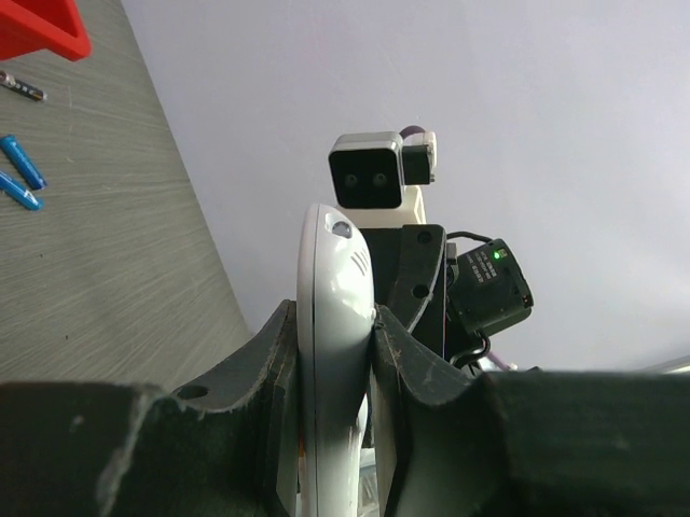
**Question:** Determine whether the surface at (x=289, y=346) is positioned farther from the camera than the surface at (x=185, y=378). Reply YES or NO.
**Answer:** NO

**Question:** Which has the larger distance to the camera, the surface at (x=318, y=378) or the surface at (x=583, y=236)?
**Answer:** surface at (x=583, y=236)

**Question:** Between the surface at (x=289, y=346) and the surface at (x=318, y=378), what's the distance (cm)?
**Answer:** 1.1

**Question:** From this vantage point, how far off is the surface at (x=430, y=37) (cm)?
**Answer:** 66.0

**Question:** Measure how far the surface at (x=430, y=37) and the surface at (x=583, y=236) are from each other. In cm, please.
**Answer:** 41.9

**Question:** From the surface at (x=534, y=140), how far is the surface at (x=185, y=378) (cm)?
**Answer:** 62.8

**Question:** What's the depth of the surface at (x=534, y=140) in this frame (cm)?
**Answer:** 69.1

